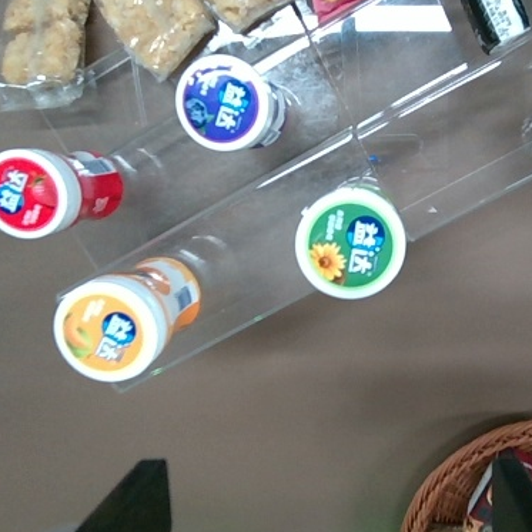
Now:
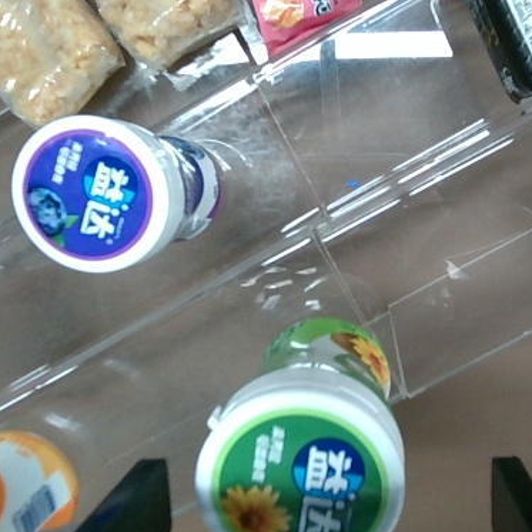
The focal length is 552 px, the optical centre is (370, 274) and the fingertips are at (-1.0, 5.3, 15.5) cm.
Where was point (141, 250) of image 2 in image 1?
[249, 138]
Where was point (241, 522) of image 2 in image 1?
[319, 263]
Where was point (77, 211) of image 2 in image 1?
[214, 112]
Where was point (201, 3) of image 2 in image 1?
out of view
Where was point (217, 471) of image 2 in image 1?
[308, 235]
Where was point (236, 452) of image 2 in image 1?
[317, 224]
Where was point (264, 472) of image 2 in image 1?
[332, 235]
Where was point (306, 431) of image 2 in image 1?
[354, 212]
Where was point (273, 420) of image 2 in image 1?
[337, 206]
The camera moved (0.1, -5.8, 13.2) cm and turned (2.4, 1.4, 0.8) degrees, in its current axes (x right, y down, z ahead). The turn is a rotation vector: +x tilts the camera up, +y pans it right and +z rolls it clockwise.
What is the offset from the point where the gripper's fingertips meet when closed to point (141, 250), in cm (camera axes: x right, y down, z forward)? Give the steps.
Match in image 1: (249, 138)
Lens distortion: small
With the camera's turn undone = (249, 138) rotated by (-2.4, -1.4, -0.8) degrees = (234, 163)
Shift in x = 234 − 141 = 93 px
Pixels from centre = 234 − 370 = -136 px
Depth = (focal length × move right − pixels from centre × move ahead) ÷ shift = (552 × 0.1 − (-136) × 13.2) ÷ 93 = (55.2 − (-1795.2)) ÷ 93 = 1850.4 ÷ 93 = 19.9 cm
Right of the camera = (x − centre x) × depth ÷ focal length = (141 − 370) × 19.9 ÷ 552 = -8.3 cm
Down from the camera = (y − centre y) × depth ÷ focal length = (250 − 274) × 19.9 ÷ 552 = -0.9 cm
Offset = (right, down, depth) − fingertips = (-8.3, -0.9, 19.9) − (-1.0, 5.3, 15.5) = (-7.3, -6.2, 4.4) cm
Between the fingers? no
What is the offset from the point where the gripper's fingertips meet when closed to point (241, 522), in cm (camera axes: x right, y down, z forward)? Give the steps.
Match in image 1: (319, 263)
Lens distortion: small
With the camera's turn undone = (319, 263) rotated by (-2.4, -1.4, -0.8) degrees = (305, 287)
Shift in y = 287 − 522 = -235 px
Pixels from centre = 287 − 274 = 13 px
Depth = (focal length × move down − pixels from centre × move ahead) ÷ shift = (552 × (-5.8) − 13 × 13.2) ÷ (-235) = (-3201.6 − 171.6) ÷ (-235) = -3373.2 ÷ (-235) = 14.4 cm
Right of the camera = (x − centre x) × depth ÷ focal length = (241 − 370) × 14.4 ÷ 552 = -3.4 cm
Down from the camera = (y − centre y) × depth ÷ focal length = (522 − 274) × 14.4 ÷ 552 = 6.5 cm
Offset = (right, down, depth) − fingertips = (-3.4, 6.5, 14.4) − (-1.0, 5.3, 15.5) = (-2.4, 1.2, -1.1) cm
Between the fingers? maybe
